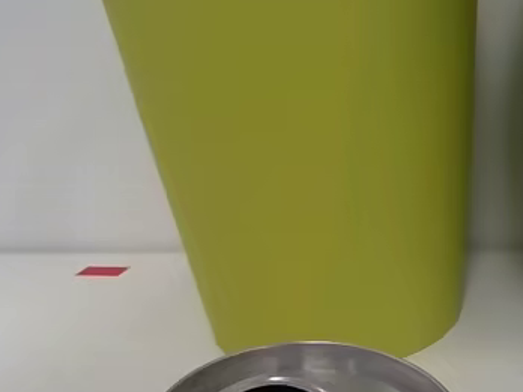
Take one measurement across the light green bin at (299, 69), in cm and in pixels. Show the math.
Real span ≈ 16.7 cm
Opposite edges: (133, 89), (472, 95)
Span in pixels = √((472 - 133)² + (95 - 89)²) = 339 px
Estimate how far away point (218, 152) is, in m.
0.268
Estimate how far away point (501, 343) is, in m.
0.315
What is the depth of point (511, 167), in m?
0.410
